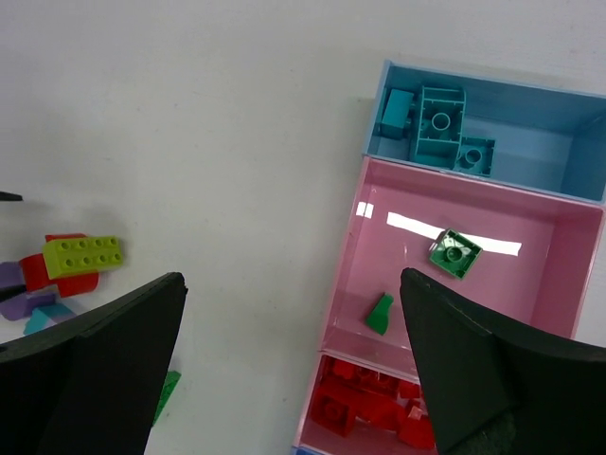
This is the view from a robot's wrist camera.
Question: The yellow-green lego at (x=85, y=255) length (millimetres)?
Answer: close to 68 millimeters

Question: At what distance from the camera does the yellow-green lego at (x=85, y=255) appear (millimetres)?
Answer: 350 millimeters from the camera.

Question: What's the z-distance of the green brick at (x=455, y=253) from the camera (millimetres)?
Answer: It's about 315 millimeters away.

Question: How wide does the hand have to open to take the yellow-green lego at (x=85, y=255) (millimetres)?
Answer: Looks like 33 millimeters.

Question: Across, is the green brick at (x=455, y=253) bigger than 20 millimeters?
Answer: yep

